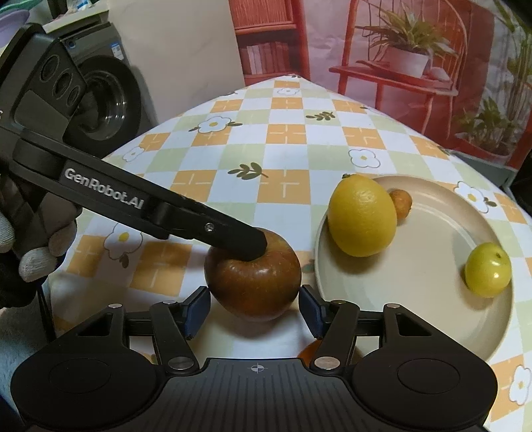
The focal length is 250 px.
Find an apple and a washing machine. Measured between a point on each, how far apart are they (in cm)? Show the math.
Apple: at (257, 290), depth ≈ 12.0 cm
Washing machine: at (109, 116), depth ≈ 95.4 cm
Difference across the image ≈ 91.8 cm
Depth difference = 95.4 - 12.0 = 83.4 cm
Total distance = √(difference across the image² + depth difference²) = √(91.8² + 83.4²) = 124.0 cm
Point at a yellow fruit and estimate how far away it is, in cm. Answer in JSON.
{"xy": [361, 213], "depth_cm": 16.3}
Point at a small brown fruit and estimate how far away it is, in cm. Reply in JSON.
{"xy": [401, 198], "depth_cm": 19.5}
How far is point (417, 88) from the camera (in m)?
0.564
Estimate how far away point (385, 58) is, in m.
0.528
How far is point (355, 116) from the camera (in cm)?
34.6
